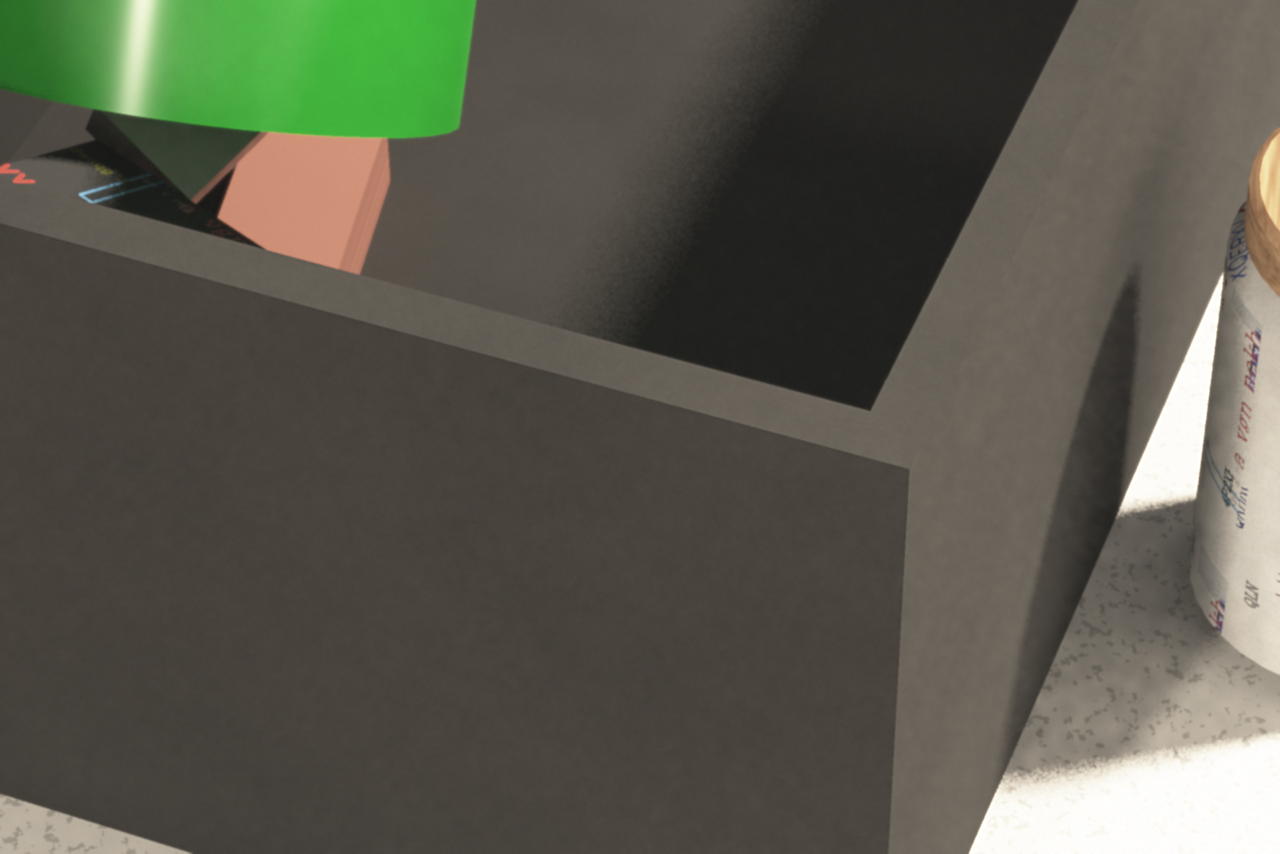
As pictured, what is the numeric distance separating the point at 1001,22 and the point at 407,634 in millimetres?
331

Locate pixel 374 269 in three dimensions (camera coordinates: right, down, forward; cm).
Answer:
(-6.4, -3.8, 101.7)

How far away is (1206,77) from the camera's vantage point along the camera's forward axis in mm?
923

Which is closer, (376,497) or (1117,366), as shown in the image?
(376,497)

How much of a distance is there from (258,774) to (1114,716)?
0.617ft

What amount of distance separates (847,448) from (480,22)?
14.59 inches

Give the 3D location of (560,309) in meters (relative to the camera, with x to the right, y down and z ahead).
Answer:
(-0.019, -0.028, 1.007)

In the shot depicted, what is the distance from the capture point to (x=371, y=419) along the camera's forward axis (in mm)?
778

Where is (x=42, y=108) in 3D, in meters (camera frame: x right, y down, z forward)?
(-0.149, -0.079, 1.057)

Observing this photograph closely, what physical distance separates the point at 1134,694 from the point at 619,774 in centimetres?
15.2

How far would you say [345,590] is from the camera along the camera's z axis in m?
0.814

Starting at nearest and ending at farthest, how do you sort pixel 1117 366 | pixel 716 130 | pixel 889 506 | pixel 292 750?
pixel 889 506 < pixel 292 750 < pixel 1117 366 < pixel 716 130

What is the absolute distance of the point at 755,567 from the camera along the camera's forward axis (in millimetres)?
765

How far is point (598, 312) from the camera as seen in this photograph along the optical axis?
100.6 cm

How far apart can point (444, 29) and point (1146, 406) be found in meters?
0.188

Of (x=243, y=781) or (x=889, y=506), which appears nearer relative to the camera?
(x=889, y=506)

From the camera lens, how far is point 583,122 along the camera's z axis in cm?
105.5

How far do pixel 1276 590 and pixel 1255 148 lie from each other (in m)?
0.153

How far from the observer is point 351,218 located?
1003mm

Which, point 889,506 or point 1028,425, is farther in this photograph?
point 1028,425

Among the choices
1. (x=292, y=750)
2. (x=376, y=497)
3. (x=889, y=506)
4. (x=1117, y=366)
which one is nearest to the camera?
(x=889, y=506)

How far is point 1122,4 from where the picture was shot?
0.823 m

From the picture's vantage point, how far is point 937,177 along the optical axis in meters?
1.040
